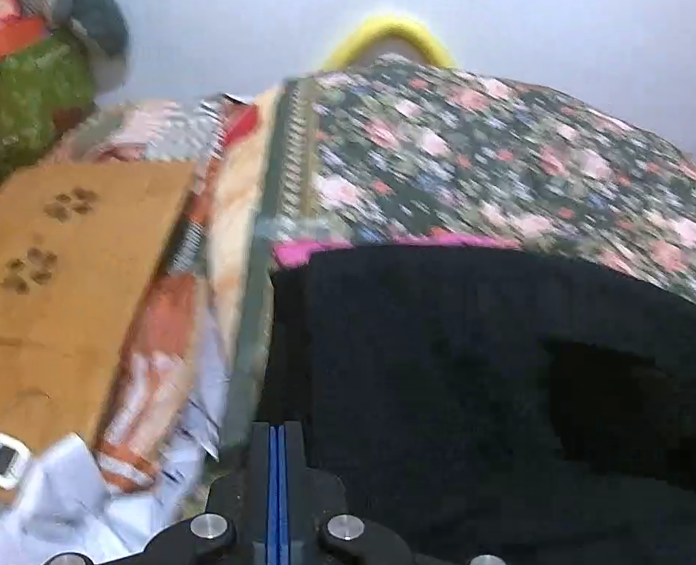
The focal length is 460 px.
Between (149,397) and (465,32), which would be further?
(465,32)

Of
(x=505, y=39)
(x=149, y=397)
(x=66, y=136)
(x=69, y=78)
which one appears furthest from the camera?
(x=505, y=39)

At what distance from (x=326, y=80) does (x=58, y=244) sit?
0.464 meters

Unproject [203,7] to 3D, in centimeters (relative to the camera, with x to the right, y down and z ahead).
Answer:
(-40.6, -86.8, 118.3)

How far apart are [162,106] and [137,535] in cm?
80.1

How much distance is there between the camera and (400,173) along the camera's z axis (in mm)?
563

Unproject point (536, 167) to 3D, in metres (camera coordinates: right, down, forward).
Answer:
(0.272, -0.166, 0.603)

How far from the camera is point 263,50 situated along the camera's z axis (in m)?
1.302

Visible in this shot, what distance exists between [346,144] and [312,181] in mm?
88

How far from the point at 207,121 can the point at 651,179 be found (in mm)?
749

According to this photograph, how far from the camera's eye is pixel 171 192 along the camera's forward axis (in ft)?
1.863

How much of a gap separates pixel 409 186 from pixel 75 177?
1.586ft

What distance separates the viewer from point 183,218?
1.913 feet

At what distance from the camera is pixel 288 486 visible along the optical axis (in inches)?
3.56

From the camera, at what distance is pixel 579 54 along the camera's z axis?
1.253 m

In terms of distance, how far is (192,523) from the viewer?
0.073 meters

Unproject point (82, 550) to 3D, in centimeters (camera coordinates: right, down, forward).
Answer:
(-19.8, 20.5, 26.2)

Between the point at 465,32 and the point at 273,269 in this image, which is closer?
the point at 273,269

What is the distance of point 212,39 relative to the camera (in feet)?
4.145

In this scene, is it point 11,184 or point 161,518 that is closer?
point 161,518

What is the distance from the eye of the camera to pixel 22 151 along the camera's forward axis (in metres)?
1.004

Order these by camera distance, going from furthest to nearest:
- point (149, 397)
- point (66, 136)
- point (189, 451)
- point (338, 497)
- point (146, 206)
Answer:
point (66, 136), point (146, 206), point (149, 397), point (189, 451), point (338, 497)

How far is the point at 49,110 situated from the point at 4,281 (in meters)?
0.898
